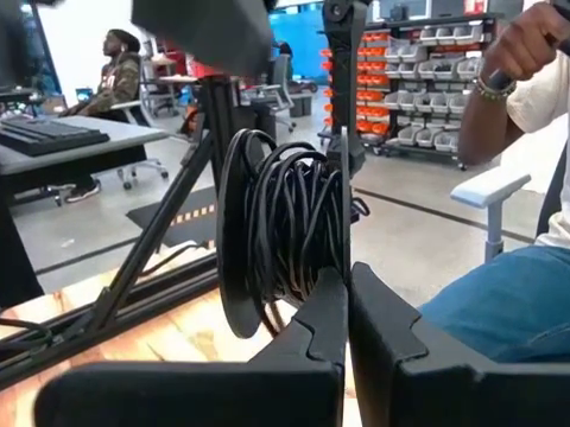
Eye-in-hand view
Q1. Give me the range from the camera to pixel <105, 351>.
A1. Roughly 51.3 centimetres.

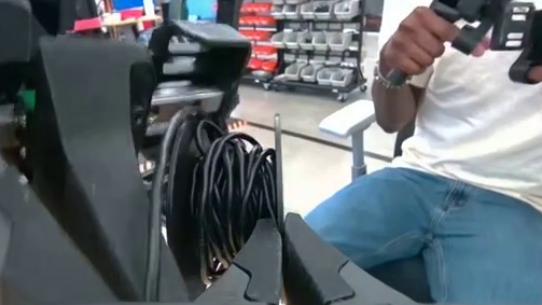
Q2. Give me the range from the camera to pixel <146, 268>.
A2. Roughly 6.9 centimetres.

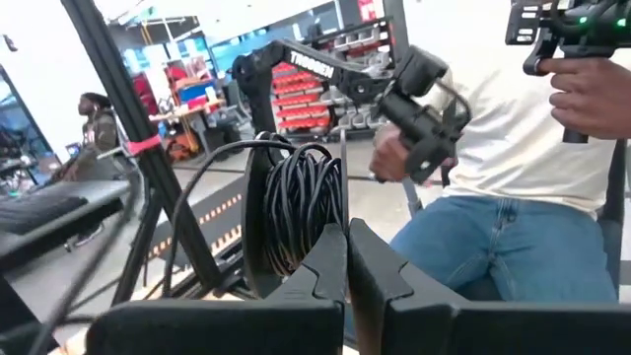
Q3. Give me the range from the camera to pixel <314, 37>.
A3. Roughly 368.9 centimetres.

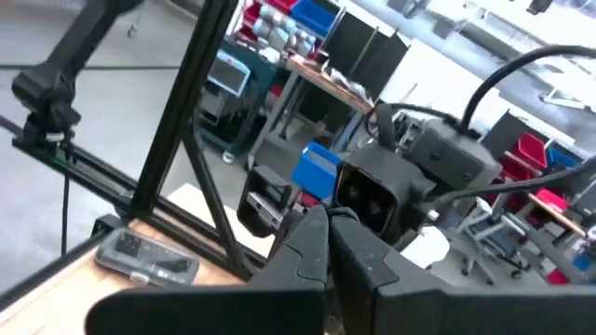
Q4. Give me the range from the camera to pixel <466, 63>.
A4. Roughly 436.2 centimetres.

